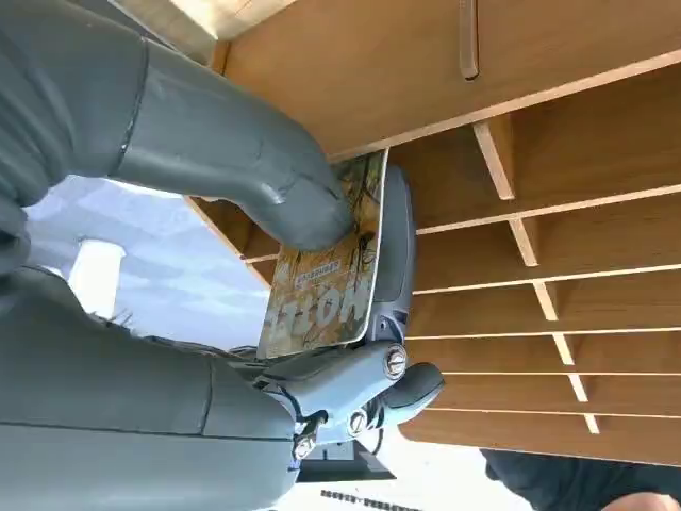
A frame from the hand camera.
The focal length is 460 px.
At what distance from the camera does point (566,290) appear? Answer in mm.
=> That's 155 mm.
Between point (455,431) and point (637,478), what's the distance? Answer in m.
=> Around 0.676 m.
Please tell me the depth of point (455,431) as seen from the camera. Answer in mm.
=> It's 253 mm away.
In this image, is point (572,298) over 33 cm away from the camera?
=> no
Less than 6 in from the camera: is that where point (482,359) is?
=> no
